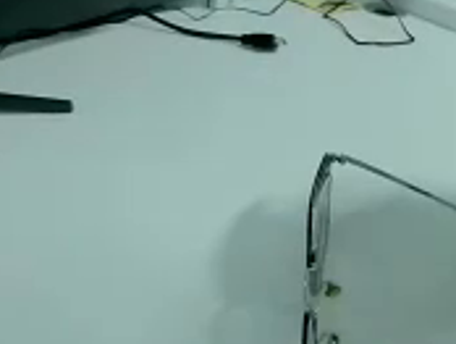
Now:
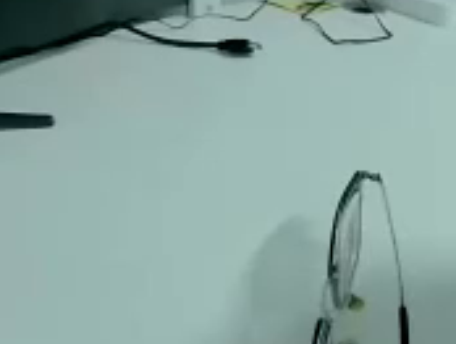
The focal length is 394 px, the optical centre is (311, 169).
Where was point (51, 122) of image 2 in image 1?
[68, 106]
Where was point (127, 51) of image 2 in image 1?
[147, 38]
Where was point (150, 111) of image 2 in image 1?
[175, 102]
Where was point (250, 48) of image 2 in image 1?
[274, 43]
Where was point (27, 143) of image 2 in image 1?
[40, 126]
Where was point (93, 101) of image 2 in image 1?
[110, 87]
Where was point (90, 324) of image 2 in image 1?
[117, 326]
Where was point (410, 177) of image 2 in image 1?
[442, 184]
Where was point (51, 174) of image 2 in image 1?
[71, 163]
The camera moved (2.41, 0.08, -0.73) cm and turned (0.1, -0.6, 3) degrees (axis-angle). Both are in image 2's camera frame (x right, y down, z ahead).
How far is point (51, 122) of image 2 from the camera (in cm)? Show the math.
Same point in image 1: (68, 106)
Lens distortion: too large to triangulate
Depth ~ 27.5 cm
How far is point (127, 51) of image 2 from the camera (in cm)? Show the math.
Same point in image 1: (147, 38)
Lens distortion: too large to triangulate
Depth ~ 38.9 cm
